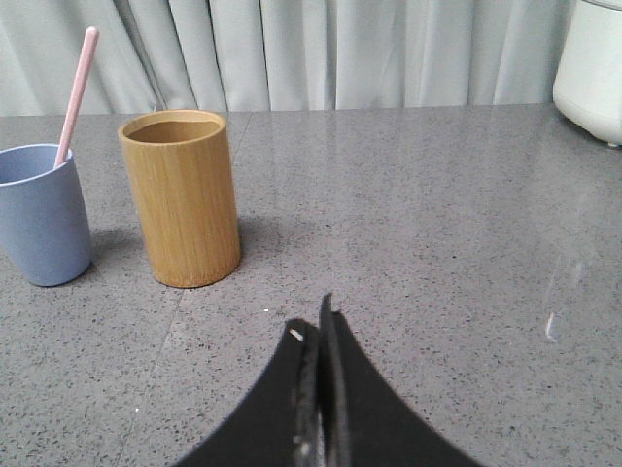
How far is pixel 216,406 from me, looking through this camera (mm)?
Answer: 308 mm.
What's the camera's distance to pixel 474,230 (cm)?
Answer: Around 47.1 cm.
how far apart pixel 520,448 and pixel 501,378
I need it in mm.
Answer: roughly 50 mm
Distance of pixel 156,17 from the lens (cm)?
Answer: Maybe 72.0 cm.
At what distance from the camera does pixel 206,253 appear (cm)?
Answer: 39.7 cm.
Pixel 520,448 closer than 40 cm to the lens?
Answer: Yes.
